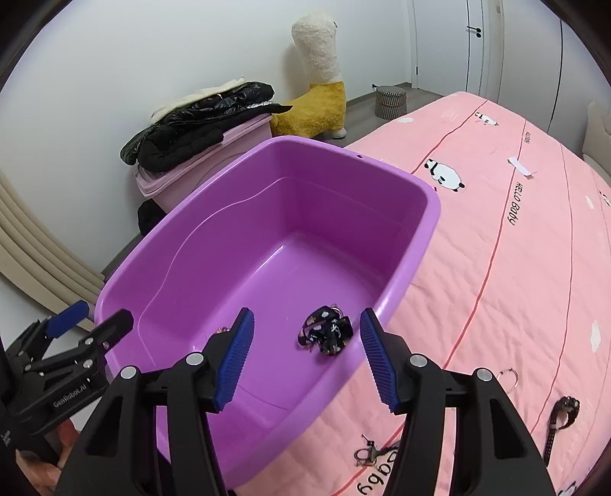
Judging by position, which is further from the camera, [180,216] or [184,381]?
[180,216]

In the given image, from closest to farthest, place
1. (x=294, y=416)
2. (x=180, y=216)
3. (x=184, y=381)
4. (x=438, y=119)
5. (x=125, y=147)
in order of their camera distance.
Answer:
(x=184, y=381) < (x=294, y=416) < (x=180, y=216) < (x=438, y=119) < (x=125, y=147)

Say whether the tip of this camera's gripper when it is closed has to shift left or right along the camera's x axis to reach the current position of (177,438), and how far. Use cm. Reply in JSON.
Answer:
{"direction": "left", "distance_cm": 3.9}

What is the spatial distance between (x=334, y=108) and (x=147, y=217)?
4.305 ft

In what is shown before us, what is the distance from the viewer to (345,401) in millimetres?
277

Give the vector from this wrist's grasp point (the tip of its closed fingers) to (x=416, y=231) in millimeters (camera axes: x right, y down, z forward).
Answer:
(95, -62, 61)

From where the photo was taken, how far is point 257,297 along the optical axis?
37.5cm

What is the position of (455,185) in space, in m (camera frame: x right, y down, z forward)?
(0.345, -0.175, 0.448)

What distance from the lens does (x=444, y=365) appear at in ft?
0.912

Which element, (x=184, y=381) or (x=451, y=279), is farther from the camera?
(x=451, y=279)

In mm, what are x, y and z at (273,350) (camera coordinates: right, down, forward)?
(-49, 132, 327)

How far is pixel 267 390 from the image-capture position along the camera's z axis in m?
0.296

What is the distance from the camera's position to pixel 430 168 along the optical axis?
48.3cm

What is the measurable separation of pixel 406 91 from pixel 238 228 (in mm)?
2819

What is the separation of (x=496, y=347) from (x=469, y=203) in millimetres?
311

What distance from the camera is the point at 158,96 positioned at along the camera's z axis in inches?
32.55

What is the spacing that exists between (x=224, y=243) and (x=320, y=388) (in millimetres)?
253

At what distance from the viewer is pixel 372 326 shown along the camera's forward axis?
10.8cm

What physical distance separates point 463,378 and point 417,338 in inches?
10.48

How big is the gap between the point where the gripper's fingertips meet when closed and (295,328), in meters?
0.223

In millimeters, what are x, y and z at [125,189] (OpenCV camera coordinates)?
(-1063, -422, 1031)

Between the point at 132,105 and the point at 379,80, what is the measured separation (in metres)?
2.263

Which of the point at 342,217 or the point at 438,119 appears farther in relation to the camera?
the point at 438,119

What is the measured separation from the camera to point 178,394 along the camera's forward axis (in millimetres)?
62

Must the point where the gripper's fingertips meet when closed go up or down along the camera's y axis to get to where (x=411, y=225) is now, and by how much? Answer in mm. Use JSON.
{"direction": "up", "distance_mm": 77}

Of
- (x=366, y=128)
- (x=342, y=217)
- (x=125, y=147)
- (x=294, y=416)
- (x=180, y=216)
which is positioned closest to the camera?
(x=294, y=416)

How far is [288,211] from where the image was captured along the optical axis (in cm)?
38.9
